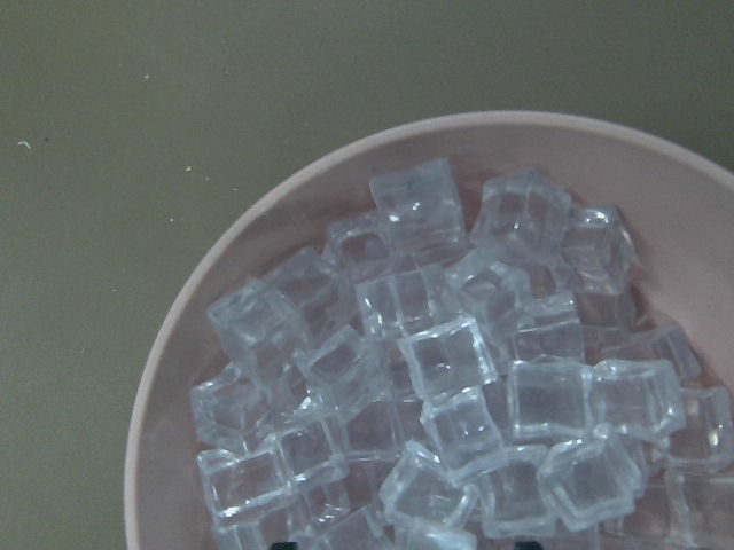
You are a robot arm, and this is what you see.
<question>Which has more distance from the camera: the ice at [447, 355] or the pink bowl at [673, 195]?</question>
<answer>the ice</answer>
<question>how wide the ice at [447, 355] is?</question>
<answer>roughly 2.5 centimeters</answer>
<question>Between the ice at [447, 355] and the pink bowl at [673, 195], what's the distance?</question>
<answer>roughly 7.9 centimeters</answer>
